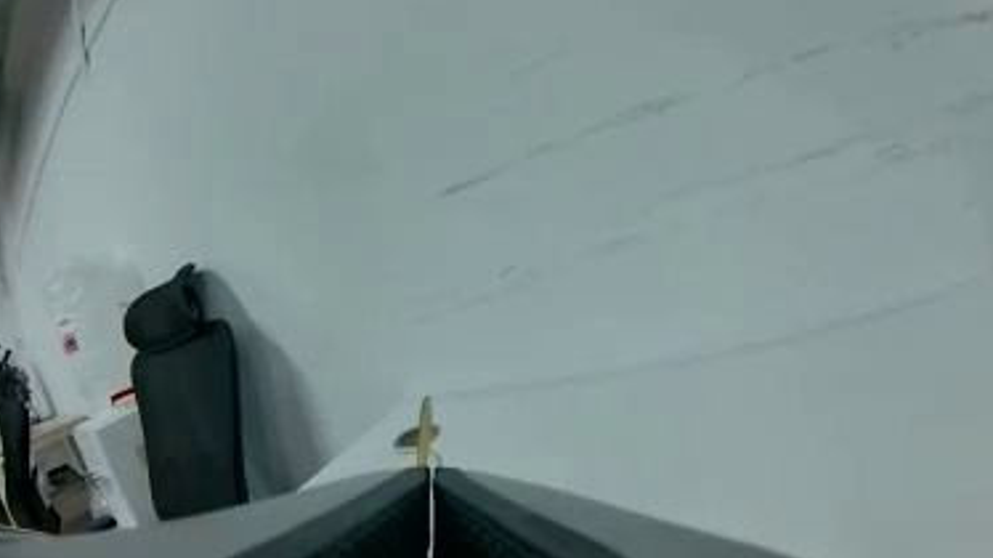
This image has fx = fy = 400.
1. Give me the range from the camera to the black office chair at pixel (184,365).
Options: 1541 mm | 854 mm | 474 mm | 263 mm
854 mm
